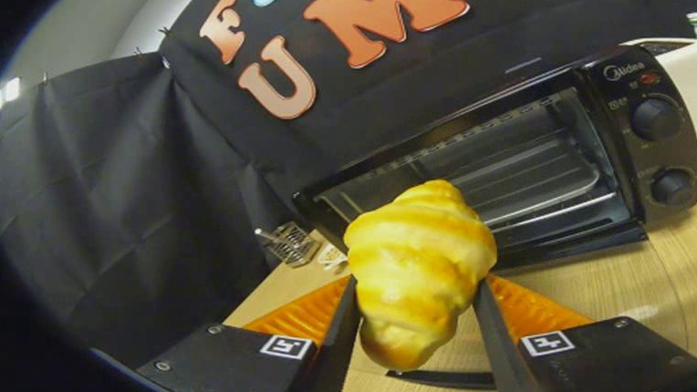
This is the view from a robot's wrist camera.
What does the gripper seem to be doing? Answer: It is holding a croissant in front of a toaster oven, perhaps to put it in or after taking it out.
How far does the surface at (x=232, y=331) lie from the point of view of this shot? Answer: About 3.4 inches.
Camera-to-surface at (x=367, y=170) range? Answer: I'd say 11.0 inches.
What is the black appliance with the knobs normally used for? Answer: Toasting and baking food
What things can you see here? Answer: A croissant held in a gripper, a black toaster oven, a small wire rack, a wooden-looking table, and a black cloth backdrop with orange letters.
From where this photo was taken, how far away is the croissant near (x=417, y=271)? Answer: I'd say 4.8 inches.
